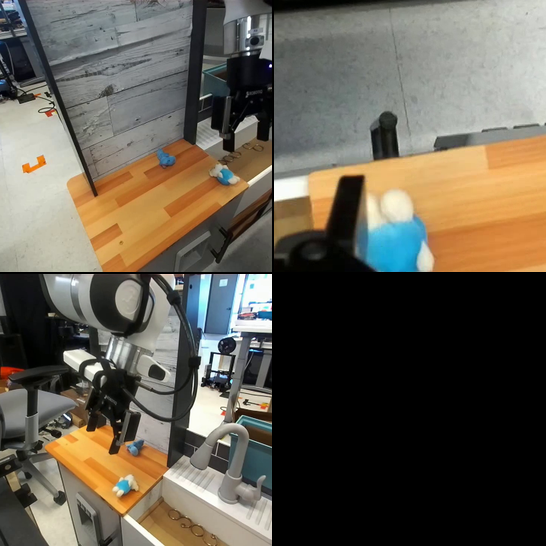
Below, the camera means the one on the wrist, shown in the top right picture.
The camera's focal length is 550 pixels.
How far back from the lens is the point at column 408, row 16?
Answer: about 93.1 centimeters
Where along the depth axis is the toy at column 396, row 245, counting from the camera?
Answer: about 28.6 centimeters
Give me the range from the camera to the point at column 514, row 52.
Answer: about 94.7 centimeters
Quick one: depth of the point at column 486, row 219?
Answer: about 34.1 centimeters
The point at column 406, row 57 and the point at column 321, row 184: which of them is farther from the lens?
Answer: the point at column 406, row 57
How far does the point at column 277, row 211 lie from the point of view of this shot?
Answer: about 39.4 centimeters
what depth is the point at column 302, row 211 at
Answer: about 39.6 centimeters
